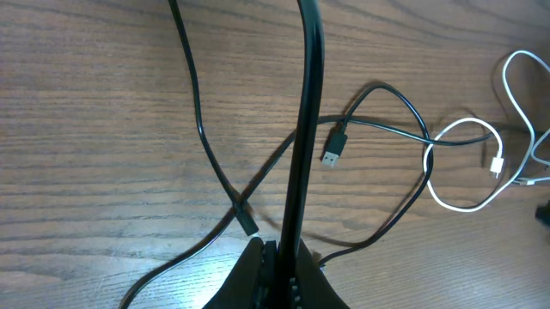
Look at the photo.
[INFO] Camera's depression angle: 72°
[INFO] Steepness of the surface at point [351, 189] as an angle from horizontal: 0°
